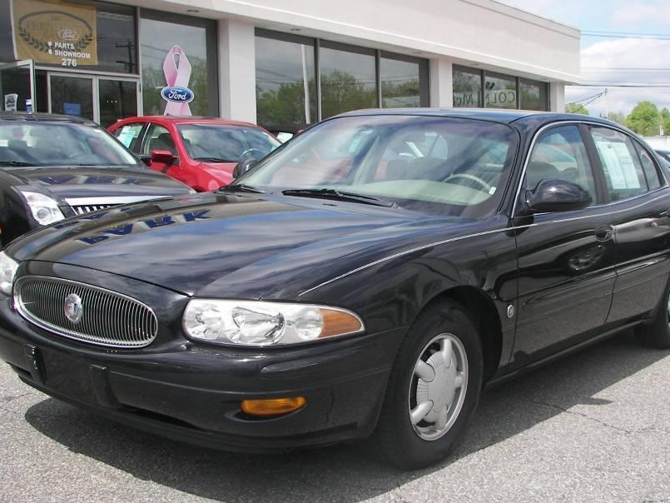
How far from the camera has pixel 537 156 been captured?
423cm

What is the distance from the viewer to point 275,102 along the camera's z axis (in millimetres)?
18875

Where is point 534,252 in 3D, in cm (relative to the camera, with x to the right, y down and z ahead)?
(94, 1, 386)

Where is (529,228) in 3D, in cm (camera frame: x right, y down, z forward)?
(93, -11, 389)

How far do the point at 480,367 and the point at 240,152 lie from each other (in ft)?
23.5

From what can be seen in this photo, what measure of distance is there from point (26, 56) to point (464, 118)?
1205 centimetres

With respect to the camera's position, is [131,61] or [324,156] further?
[131,61]

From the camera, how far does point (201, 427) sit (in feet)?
9.38

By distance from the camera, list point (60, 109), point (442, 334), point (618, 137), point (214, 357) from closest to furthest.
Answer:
1. point (214, 357)
2. point (442, 334)
3. point (618, 137)
4. point (60, 109)

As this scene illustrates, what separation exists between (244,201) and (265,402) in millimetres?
1505

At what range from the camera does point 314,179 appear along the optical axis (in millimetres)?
4396

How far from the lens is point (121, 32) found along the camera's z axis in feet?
52.2

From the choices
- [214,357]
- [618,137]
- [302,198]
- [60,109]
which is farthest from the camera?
[60,109]

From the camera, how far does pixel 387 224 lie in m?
3.53

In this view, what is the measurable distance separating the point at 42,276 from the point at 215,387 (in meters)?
1.03

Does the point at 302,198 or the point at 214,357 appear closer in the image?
the point at 214,357

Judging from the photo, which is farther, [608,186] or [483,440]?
[608,186]

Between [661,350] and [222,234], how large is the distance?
11.3 feet

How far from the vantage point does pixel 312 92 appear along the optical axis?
20.1 meters

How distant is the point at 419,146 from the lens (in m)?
4.28

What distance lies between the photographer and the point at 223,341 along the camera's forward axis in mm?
2809

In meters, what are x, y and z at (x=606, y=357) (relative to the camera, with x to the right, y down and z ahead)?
(1.76, 0.69, 5.28)

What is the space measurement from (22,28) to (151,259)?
12.8m
